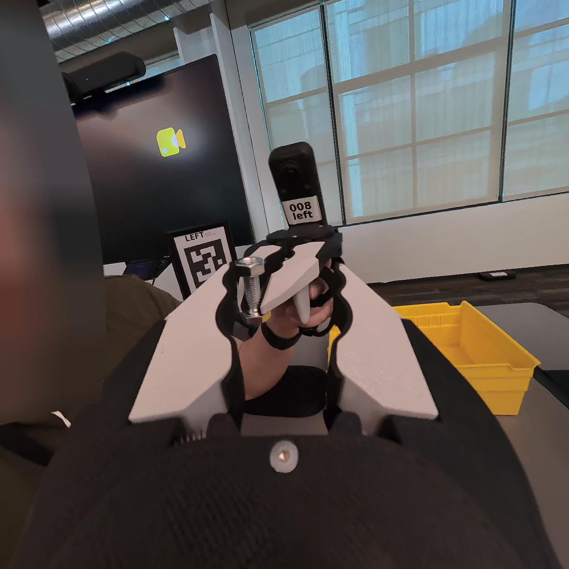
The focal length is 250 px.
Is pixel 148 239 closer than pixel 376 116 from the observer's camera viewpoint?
Yes

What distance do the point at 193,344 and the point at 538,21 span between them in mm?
3664

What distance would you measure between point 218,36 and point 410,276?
2959 millimetres

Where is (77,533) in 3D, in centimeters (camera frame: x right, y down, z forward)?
(-3.4, 4.1, 4.2)

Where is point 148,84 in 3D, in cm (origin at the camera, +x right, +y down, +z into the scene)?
(-72.9, -107.9, 133.9)

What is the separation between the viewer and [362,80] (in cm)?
240.7

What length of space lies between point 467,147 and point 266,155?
202.1 centimetres

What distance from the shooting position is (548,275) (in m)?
2.427

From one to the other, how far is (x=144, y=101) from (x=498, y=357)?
186.9 cm

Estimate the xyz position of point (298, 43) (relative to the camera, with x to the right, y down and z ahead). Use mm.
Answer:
(142, -2368, 2413)

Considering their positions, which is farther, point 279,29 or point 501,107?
point 279,29

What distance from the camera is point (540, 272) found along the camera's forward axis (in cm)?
250.1

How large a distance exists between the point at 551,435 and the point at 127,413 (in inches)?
20.37

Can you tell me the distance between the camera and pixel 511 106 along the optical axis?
223.5cm

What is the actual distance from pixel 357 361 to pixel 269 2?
3.449 m

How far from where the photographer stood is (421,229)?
8.704ft

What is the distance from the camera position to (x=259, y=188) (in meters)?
2.825

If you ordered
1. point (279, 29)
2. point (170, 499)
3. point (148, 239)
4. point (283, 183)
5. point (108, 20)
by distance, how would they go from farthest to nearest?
point (279, 29), point (108, 20), point (148, 239), point (283, 183), point (170, 499)

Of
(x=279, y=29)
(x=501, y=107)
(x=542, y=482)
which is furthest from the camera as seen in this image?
(x=279, y=29)

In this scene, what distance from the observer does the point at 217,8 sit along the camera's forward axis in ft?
7.164

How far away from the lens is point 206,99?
1313 millimetres

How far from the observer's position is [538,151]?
7.514ft

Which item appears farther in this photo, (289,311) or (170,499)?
(289,311)
